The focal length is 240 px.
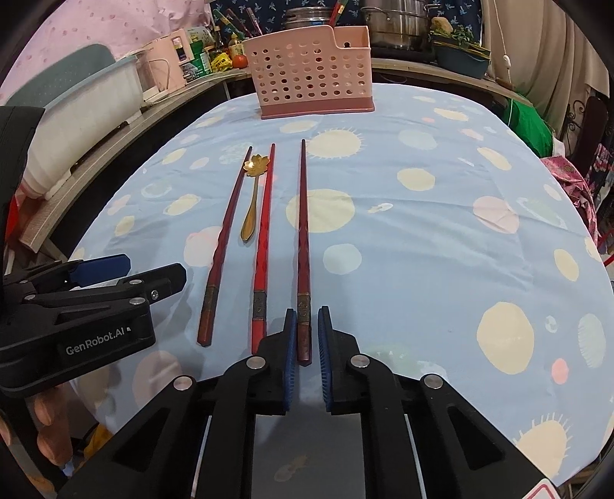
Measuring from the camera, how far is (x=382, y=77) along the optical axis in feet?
2.02

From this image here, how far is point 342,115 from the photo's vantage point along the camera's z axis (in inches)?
11.80

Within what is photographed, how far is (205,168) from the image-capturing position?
263 mm

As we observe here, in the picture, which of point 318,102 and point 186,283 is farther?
point 318,102

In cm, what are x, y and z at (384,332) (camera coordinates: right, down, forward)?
(4.1, 4.0, 11.9)

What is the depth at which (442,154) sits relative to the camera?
211 millimetres

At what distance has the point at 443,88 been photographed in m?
0.59

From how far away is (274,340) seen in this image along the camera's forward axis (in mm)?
94

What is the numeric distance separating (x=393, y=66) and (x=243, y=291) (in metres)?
0.78

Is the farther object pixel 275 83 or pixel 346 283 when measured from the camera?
pixel 275 83

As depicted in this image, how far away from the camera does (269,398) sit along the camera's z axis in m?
0.06

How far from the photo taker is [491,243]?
139 millimetres

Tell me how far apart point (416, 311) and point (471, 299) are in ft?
0.13

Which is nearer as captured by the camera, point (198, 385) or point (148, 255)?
point (198, 385)

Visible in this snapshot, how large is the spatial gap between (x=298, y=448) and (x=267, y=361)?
0.190 ft

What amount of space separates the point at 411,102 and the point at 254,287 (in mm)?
414

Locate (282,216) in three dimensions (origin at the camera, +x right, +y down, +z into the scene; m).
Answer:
(-0.021, -0.033, 0.184)
